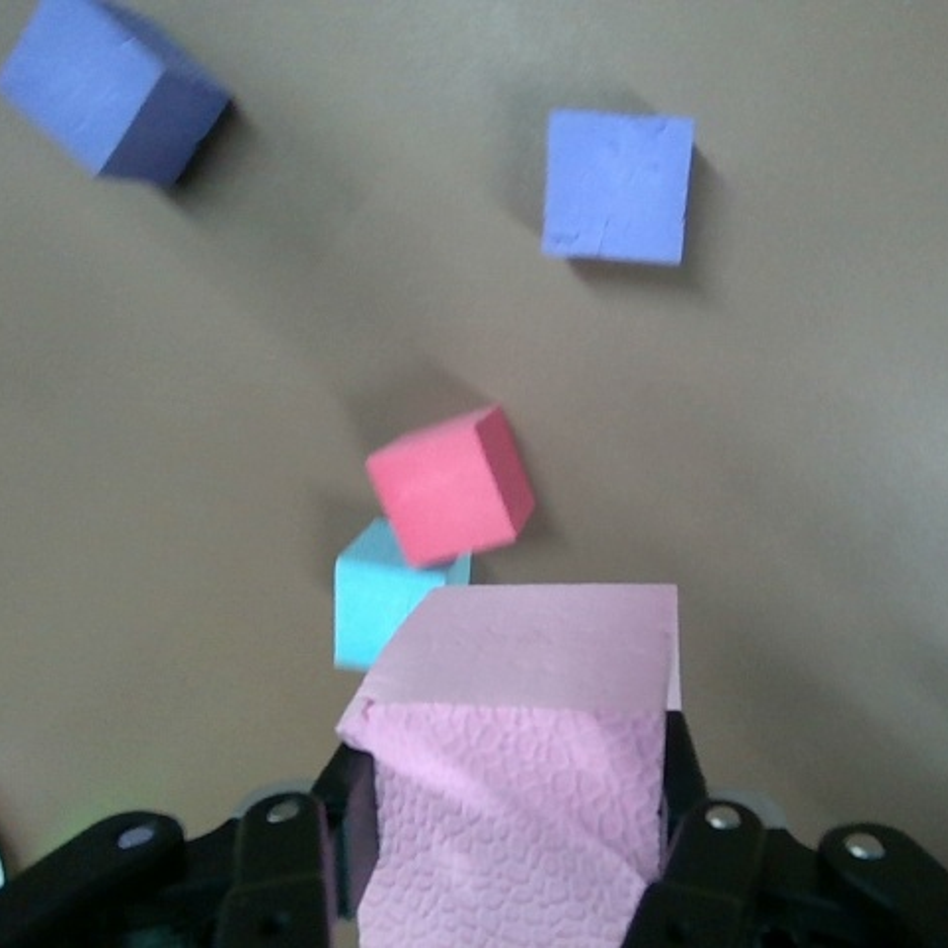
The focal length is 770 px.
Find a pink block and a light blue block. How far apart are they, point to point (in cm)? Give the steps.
Pink block: pixel (453, 484), depth ≈ 37.6 cm
Light blue block: pixel (378, 591), depth ≈ 39.6 cm
Gap across the image ≈ 7.0 cm
Depth gap = 39.6 - 37.6 = 2.0 cm
Total distance = sqrt(gap across the image^2 + depth gap^2) = sqrt(7.0^2 + 2.0^2) = 7.3 cm
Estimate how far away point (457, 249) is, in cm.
40.0
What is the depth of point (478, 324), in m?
0.41
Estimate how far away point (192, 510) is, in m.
0.46
